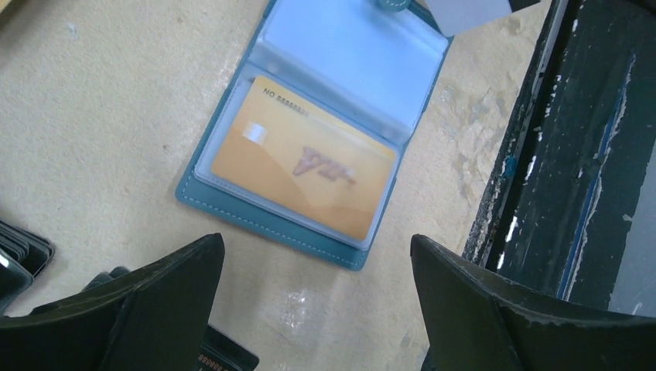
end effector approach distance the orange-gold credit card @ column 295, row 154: 4.2 centimeters
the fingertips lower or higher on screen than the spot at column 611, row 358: Higher
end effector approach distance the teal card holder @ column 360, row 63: 8.8 centimeters
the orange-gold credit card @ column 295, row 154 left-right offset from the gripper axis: Left: 1.1 centimeters
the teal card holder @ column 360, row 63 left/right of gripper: Right
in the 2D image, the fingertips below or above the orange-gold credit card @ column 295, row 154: Below
